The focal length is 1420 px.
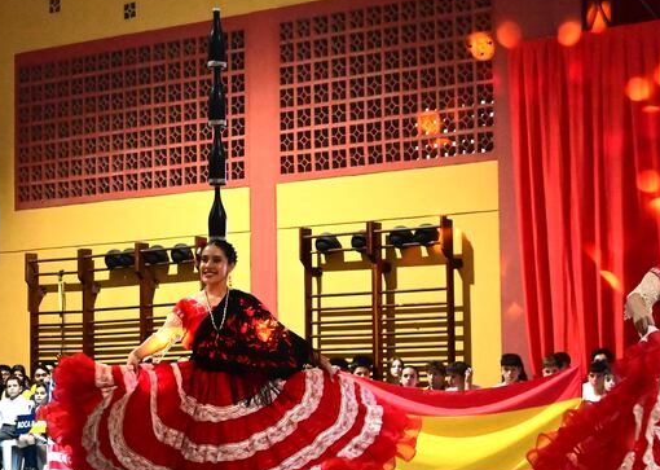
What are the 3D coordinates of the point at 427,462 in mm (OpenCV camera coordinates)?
(717, 1673, 10355)

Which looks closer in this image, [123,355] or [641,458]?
[641,458]

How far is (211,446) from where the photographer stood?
5.77 m

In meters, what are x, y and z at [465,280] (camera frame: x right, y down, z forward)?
(1.22, 0.41, 12.78)

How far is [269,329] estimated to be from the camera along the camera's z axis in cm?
601

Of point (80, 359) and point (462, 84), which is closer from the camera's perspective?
point (80, 359)

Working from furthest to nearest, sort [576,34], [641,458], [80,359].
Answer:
[576,34], [80,359], [641,458]

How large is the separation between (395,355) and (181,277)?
275 cm

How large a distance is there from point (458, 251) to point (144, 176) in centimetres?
403

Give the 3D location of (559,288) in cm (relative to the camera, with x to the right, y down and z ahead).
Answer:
(190, 44, 1169)

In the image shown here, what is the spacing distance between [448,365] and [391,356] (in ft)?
3.62

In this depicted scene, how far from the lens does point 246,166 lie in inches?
567

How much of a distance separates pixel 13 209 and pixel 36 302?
120cm

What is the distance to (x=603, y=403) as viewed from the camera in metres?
4.92

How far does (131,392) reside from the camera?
19.3 ft

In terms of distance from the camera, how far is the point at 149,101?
1522 cm

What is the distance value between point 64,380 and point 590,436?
2197 mm

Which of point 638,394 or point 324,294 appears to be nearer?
point 638,394

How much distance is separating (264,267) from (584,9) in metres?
4.11

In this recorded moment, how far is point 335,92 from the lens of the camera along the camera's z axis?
1389 cm

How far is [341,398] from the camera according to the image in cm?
603

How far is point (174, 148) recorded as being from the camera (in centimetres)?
1499

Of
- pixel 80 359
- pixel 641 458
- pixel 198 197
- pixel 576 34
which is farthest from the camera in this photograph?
pixel 198 197
